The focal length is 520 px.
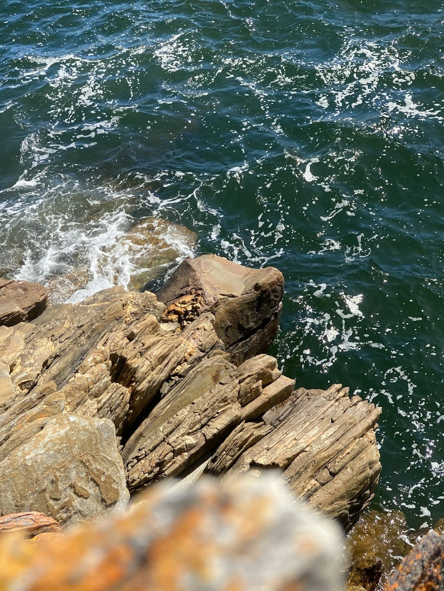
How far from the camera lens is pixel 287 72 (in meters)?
31.8

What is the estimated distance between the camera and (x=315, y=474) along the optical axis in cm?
1247

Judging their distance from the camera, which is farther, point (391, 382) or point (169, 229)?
point (169, 229)

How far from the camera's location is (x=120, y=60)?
1382 inches

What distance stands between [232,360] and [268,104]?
1848cm

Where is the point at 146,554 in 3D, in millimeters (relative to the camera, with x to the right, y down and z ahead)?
(-296, 1023, 2041)

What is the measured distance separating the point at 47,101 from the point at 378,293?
79.5ft

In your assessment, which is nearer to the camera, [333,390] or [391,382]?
[333,390]

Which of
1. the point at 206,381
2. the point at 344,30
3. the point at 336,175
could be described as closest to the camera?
the point at 206,381

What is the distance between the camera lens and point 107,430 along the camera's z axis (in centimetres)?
1096

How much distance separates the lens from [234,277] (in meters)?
18.9

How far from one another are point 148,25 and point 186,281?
89.4ft

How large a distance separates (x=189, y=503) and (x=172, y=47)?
3784cm

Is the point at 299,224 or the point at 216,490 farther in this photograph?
the point at 299,224

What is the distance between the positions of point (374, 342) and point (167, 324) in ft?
26.3

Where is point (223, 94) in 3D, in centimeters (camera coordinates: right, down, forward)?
(12, -1225, 3150)

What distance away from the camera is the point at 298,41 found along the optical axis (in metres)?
33.9

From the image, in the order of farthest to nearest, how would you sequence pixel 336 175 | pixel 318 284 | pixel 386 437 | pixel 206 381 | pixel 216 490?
pixel 336 175
pixel 318 284
pixel 386 437
pixel 206 381
pixel 216 490

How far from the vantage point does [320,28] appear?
34.8 m

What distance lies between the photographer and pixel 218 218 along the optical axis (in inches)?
985

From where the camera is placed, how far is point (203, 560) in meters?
1.99

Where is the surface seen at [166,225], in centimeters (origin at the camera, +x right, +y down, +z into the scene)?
(-263, -336, 2464)

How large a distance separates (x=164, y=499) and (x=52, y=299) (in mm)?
20329
